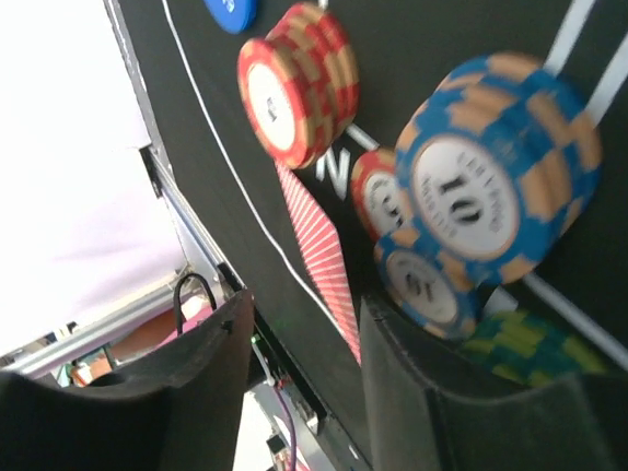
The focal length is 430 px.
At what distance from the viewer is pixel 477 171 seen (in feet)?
0.271

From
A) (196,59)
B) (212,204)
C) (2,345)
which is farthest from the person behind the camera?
(2,345)

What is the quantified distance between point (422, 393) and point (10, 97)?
1.681 ft

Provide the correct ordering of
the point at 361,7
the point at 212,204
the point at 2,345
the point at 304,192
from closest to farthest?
the point at 361,7 < the point at 304,192 < the point at 212,204 < the point at 2,345

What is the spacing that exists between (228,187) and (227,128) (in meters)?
0.063

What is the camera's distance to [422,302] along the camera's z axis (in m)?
0.138

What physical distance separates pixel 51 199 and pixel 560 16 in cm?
59.5

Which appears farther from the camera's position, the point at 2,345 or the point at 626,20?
the point at 2,345

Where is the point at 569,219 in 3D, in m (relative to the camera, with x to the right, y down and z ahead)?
(0.047, -0.003, 0.078)

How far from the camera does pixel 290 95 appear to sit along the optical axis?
0.391 ft

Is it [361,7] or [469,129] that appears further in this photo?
[361,7]

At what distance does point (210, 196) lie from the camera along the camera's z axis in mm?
358

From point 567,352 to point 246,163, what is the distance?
18.5 centimetres

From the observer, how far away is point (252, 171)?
237 mm

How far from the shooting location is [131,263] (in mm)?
698

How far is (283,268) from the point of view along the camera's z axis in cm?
27.1

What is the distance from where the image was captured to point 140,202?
62.7 centimetres

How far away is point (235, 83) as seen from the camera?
7.97 inches

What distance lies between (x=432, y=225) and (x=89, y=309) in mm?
741

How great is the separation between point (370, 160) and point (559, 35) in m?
0.064

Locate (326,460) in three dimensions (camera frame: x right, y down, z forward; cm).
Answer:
(1.4, 25.5, 47.8)

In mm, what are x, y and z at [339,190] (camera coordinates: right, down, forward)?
(10, -17, 161)
